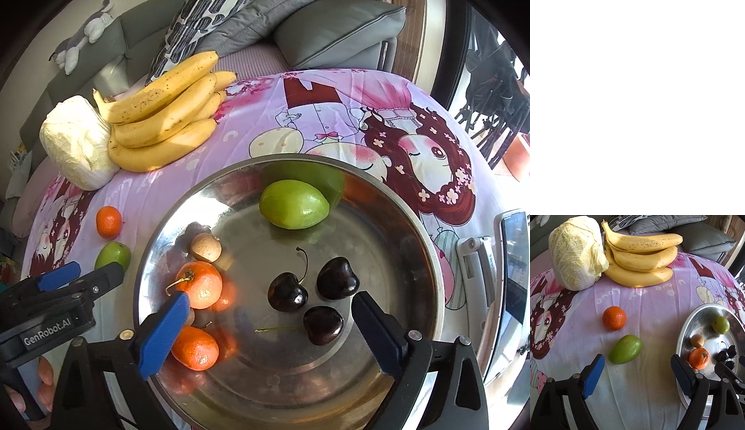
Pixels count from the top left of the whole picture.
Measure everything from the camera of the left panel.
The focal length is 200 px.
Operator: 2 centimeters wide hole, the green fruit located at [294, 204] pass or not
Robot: no
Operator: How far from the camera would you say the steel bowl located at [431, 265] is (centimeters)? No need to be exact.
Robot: The camera is 11 centimeters from the steel bowl located at [431, 265].
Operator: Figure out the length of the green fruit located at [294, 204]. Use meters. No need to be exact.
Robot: Probably 0.05 meters.
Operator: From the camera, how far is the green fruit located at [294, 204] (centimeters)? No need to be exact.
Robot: The depth is 15 centimeters.
